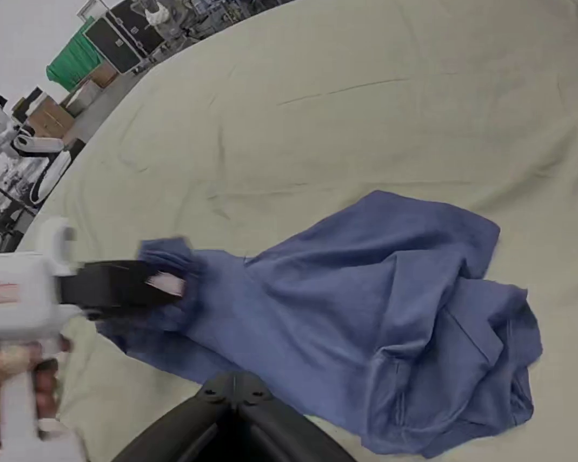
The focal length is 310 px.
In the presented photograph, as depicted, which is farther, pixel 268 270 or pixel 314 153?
pixel 314 153

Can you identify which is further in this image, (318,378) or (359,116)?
(359,116)

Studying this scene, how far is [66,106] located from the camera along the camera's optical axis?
18.594 feet

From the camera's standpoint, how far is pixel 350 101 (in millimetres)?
458

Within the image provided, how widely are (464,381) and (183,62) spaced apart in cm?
139.6

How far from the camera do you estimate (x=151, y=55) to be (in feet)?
14.89

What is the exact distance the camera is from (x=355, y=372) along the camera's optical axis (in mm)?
228

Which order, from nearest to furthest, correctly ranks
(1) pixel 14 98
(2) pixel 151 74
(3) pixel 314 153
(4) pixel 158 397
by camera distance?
(4) pixel 158 397
(3) pixel 314 153
(2) pixel 151 74
(1) pixel 14 98

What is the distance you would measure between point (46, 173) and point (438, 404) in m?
2.92

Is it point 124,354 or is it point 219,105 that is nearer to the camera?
point 124,354

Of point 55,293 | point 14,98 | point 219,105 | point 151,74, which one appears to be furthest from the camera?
point 14,98

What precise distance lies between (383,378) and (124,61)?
19.360ft

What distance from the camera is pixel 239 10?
2950 millimetres

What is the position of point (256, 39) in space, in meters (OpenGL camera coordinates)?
(-0.079, 0.611, -0.864)

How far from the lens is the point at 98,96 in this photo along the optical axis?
5.80m

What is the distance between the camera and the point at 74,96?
571.1 centimetres

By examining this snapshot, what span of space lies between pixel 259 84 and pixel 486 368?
64.6 cm

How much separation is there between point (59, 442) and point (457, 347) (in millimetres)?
322

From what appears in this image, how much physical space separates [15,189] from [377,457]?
3854 millimetres

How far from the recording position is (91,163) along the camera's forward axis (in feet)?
2.98

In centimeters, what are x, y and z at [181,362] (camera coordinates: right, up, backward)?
(-11.7, -14.7, -30.7)

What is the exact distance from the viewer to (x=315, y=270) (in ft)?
0.96

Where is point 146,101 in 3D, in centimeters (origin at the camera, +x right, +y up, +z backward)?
(-51.8, 50.4, -101.6)
